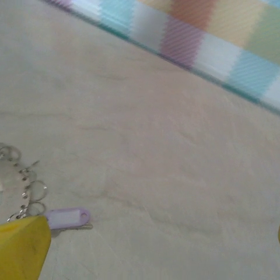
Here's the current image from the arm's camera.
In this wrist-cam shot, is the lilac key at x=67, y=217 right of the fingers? nope
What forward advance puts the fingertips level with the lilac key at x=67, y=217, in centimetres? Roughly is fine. 12 centimetres
